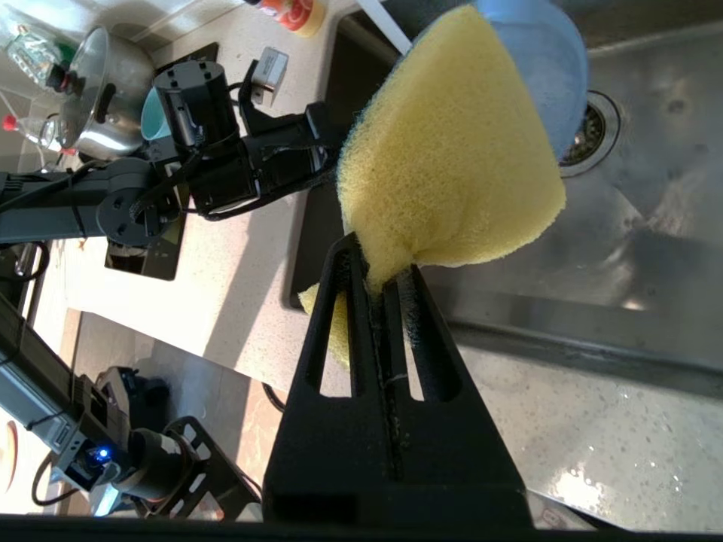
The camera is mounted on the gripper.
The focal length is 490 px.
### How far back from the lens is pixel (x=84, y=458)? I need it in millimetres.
556

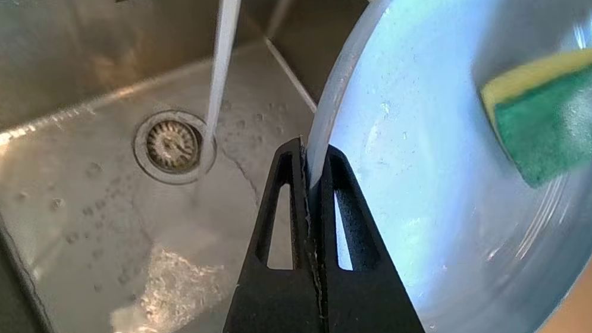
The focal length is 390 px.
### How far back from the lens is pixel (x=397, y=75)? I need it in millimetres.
154

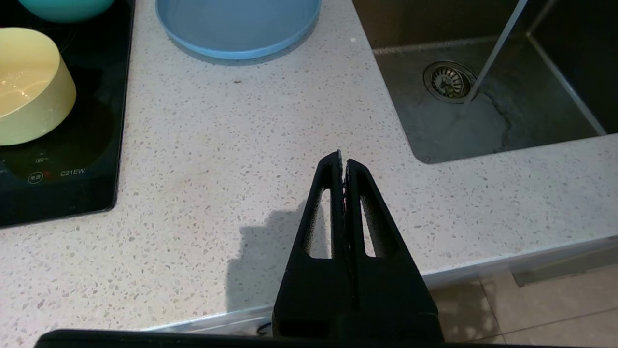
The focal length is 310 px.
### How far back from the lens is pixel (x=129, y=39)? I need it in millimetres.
366

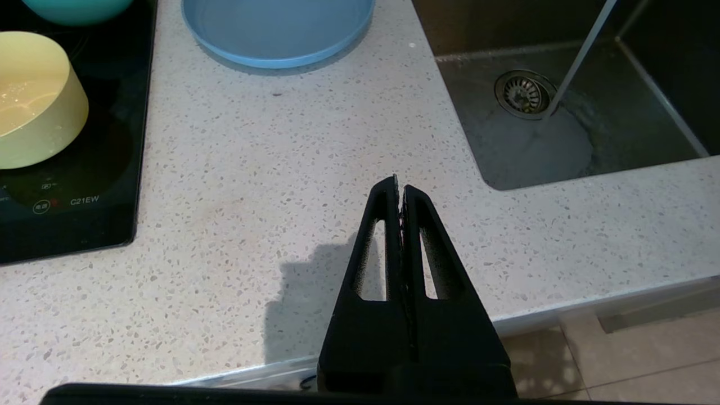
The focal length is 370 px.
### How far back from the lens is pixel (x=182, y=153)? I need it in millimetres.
313

